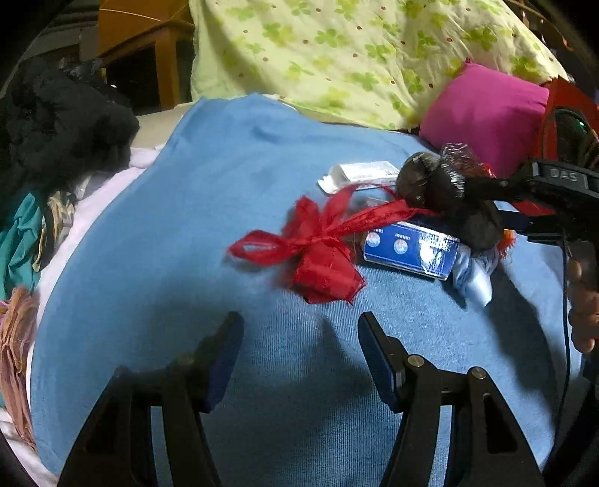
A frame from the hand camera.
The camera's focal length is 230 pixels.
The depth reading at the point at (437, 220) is 17.4 centimetres.
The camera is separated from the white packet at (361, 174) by 27.5 centimetres.
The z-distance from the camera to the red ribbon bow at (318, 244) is 16.5 centimetres.
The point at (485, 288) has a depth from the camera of 14.3 centimetres.
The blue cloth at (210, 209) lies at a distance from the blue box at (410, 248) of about 21.6 centimetres.
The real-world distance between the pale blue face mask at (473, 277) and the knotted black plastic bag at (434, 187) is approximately 8.4 centimetres.
